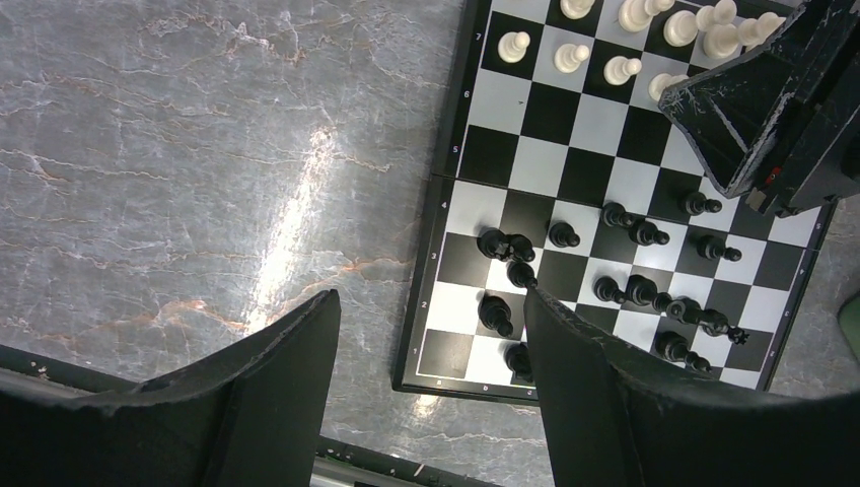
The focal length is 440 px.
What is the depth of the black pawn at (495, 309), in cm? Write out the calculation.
Physical size ≈ 2.1 cm
Edges: (495, 296), (495, 330)
Size in pixels = 330 - 296 = 34 px
Distance from the camera = focal length * physical size / size in pixels = 440 * 2.1 / 34 = 27.2 cm
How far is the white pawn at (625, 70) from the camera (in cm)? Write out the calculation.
Physical size ≈ 2.0 cm
Edges: (603, 70), (640, 70)
Size in pixels = 640 - 603 = 37 px
Distance from the camera = focal length * physical size / size in pixels = 440 * 2.0 / 37 = 23.8 cm
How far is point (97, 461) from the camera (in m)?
0.047
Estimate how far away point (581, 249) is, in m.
0.281
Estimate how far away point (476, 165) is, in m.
0.261
